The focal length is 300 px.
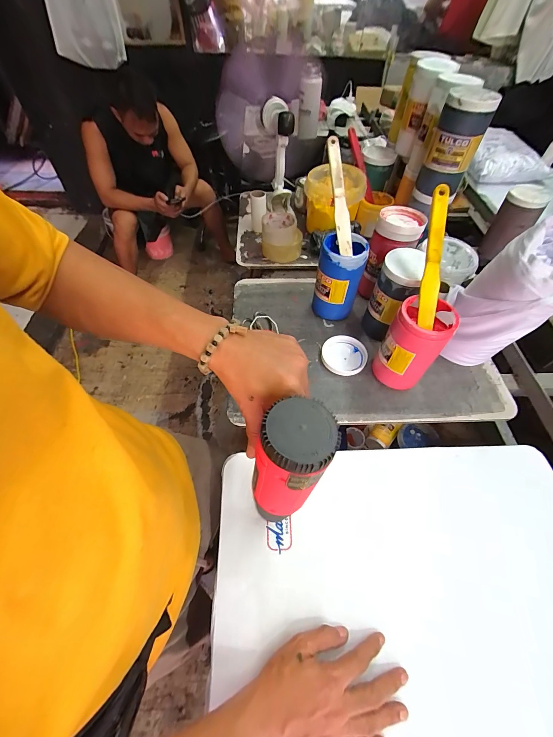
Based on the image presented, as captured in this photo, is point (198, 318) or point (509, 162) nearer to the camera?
point (198, 318)

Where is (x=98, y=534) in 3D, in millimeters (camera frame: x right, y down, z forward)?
(-140, 131, 234)

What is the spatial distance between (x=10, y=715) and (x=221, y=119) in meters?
1.220

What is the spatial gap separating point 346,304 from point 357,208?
0.327m

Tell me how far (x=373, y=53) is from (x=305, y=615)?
2.603 metres

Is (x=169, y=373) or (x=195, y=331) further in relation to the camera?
(x=169, y=373)

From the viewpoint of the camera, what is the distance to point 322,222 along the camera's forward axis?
96.7 centimetres

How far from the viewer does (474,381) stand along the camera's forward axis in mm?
608

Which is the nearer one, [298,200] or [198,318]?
[198,318]

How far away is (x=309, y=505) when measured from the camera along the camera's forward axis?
1.596 ft

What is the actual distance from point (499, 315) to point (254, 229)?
0.693m

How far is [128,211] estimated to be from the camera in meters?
1.467

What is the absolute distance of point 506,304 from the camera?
484mm

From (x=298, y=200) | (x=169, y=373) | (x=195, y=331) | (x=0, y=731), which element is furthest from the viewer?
(x=169, y=373)

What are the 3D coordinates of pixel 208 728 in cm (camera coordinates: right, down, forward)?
(-6.3, 33.3, 27.5)

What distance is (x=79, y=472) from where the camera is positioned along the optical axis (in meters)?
0.231

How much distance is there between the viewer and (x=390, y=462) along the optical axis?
52.3 centimetres

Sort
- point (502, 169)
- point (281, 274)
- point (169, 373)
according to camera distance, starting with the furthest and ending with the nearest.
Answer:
point (169, 373)
point (502, 169)
point (281, 274)

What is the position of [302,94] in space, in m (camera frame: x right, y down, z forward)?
(0.096, -1.014, 1.102)

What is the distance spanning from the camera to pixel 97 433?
0.254 m

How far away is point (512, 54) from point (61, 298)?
2821 mm

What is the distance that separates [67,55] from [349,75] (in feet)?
4.613

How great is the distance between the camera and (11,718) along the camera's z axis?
17.9 centimetres
